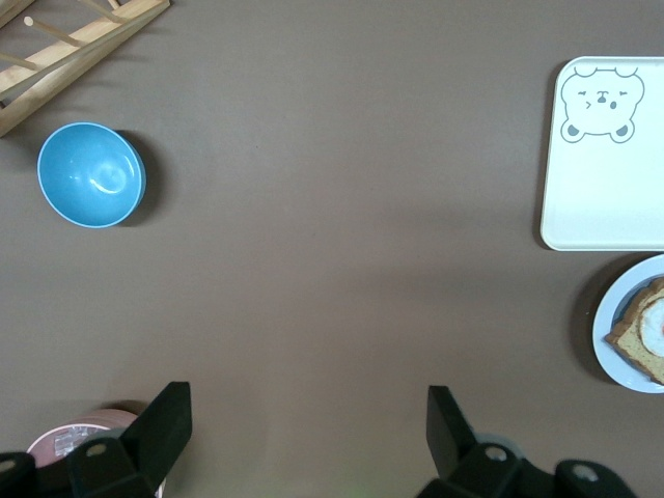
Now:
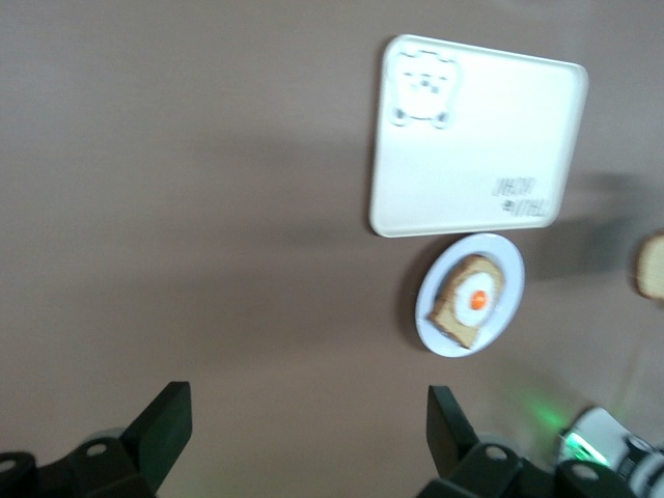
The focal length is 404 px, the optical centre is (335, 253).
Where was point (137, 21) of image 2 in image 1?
[350, 77]
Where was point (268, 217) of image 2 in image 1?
[441, 226]
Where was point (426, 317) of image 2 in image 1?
[605, 340]
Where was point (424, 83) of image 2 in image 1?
[601, 100]
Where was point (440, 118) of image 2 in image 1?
[620, 132]
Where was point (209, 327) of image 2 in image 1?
[385, 320]
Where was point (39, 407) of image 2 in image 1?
[259, 364]
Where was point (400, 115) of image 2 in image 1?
[574, 132]
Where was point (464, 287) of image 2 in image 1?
[654, 311]
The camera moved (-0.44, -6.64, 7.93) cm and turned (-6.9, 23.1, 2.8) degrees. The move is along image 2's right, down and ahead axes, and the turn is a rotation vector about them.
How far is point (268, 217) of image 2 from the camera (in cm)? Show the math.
Same point in image 1: (441, 226)
Lens distortion: small
With the camera's turn undone = (441, 226) rotated by (6.9, -23.1, -2.8) degrees = (273, 176)
Disparity in y = 176 - 217 = -41 px
Pixels from centre = 176 - 253 = -77 px
Depth = (focal length * move down - pixels from centre * move ahead) / disparity = (404 * (-6.64) - (-77) * 7.93) / (-41) = (-2682.56 - (-610.61)) / (-41) = -2071.95 / (-41) = 50.5 cm
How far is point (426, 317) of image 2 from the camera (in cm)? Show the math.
Same point in image 1: (605, 340)
Lens distortion: small
With the camera's turn undone = (605, 340) rotated by (6.9, -23.1, -2.8) degrees = (411, 273)
Disparity in y = 273 - 317 = -44 px
Pixels from centre = 273 - 253 = 20 px
Depth = (focal length * move down - pixels from centre * move ahead) / disparity = (404 * (-6.64) - 20 * 7.93) / (-44) = (-2682.56 - 158.6) / (-44) = -2841.16 / (-44) = 64.6 cm
